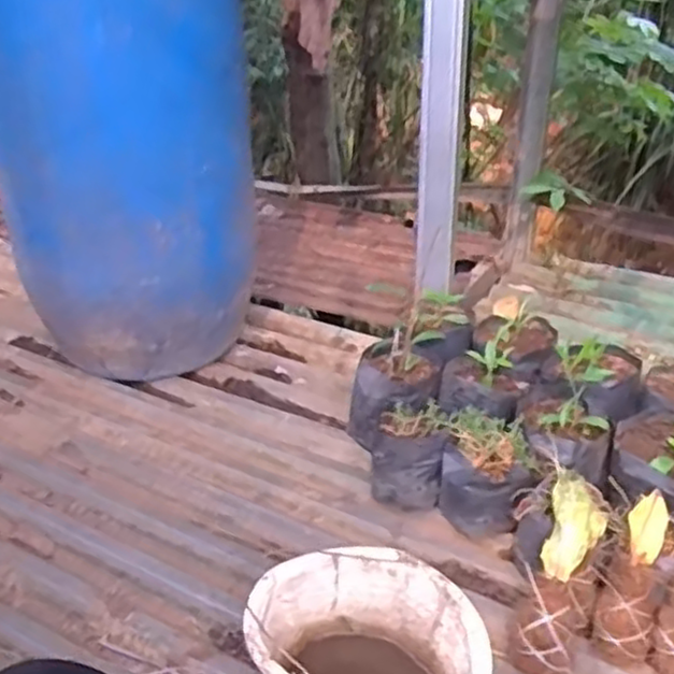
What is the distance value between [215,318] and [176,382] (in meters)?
0.152

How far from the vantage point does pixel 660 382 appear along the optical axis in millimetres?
1210

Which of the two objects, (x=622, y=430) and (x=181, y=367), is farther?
(x=181, y=367)

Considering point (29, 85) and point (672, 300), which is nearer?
point (29, 85)

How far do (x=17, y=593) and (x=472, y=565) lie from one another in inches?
24.62

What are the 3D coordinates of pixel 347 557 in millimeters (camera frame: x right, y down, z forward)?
(13, 254, 891)

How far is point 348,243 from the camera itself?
2.099m

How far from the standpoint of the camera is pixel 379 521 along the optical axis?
3.891ft

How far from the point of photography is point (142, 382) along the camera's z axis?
1.482 meters

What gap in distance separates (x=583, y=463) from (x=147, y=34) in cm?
90.9

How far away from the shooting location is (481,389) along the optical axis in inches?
47.74

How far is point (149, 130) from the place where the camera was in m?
1.284

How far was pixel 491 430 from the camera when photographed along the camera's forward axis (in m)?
1.129

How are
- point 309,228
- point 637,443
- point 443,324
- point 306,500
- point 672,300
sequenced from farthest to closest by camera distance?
1. point 309,228
2. point 672,300
3. point 443,324
4. point 306,500
5. point 637,443

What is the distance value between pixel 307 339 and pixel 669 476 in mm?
797

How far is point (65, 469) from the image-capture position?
1.291 meters

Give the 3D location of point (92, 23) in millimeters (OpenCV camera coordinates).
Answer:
(-359, -464, 1185)

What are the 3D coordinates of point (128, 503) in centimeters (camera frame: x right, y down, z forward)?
(-31.8, 25.6, 120.4)

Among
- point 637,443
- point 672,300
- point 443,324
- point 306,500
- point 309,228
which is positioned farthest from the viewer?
point 309,228

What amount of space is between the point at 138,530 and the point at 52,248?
20.11 inches

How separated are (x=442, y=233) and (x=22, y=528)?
85.7 cm

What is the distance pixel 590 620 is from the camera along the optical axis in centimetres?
94.5
